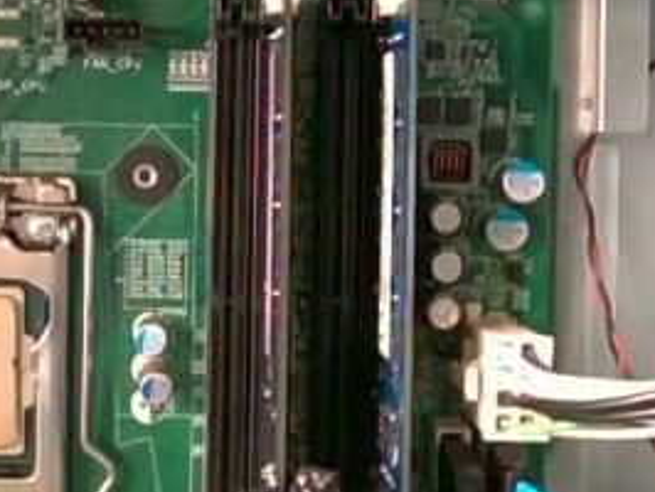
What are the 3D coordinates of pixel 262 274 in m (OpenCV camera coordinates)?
(-0.013, 0.005, 0.187)

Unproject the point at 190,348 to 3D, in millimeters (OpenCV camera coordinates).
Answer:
(-27, 20, 194)

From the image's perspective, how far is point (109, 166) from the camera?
0.188 metres

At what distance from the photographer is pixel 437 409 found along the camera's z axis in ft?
0.640

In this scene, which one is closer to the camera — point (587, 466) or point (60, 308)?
point (60, 308)

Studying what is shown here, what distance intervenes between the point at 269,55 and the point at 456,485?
3.40 inches

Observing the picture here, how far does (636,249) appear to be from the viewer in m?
0.220

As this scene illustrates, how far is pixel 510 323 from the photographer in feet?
0.622

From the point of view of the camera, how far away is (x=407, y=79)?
0.555 feet

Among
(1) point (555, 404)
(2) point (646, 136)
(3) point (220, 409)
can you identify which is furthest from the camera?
(2) point (646, 136)

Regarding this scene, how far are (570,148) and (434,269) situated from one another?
1.80 inches

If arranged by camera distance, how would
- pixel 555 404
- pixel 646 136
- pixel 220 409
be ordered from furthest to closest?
pixel 646 136 → pixel 220 409 → pixel 555 404

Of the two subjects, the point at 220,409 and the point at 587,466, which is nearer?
the point at 220,409

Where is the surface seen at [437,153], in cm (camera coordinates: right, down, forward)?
(2.1, -1.8, 19.0)

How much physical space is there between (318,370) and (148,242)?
0.135ft

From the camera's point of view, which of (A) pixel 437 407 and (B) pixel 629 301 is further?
(B) pixel 629 301

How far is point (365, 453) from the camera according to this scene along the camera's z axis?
194mm

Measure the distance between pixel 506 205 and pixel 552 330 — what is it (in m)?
0.032

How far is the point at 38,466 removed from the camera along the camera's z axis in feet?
0.616

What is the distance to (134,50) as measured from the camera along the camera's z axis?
0.186 m

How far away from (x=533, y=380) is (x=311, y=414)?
4.4cm

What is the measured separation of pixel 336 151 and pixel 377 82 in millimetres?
15

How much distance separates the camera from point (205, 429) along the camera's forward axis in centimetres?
19.3
